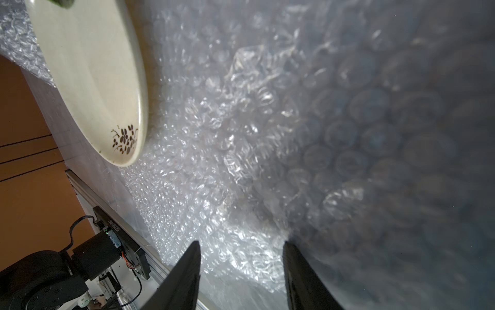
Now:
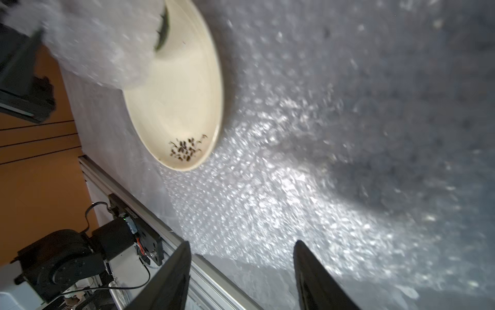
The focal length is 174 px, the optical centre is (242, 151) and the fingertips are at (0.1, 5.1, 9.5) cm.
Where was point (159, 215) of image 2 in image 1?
[135, 228]
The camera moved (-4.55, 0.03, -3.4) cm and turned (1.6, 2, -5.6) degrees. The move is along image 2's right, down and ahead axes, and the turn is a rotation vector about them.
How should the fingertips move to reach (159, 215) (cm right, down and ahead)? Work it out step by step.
In image 1: (135, 228)
Lens distortion: small
With the camera's turn undone = (135, 228) rotated by (-1.6, -2, 5.6) degrees = (117, 224)
Shift in x = 117 - 159 = -42 px
Pixels from centre = 117 - 242 = -125 px
Depth = (focal length * move right - pixels from centre * move ahead) / shift = (174 * (-4.55) - (-125) * (-3.4)) / (-42) = (-791.7 - 425) / (-42) = -1216.7 / (-42) = 29.0 cm
Right of the camera: about -13.9 cm
Down from the camera: about 9.9 cm
Offset = (right, down, depth) - fingertips = (-13.9, 9.9, 29.0) - (0.1, 5.1, 9.5) = (-14.0, 4.8, 19.5) cm
Between the fingers? no
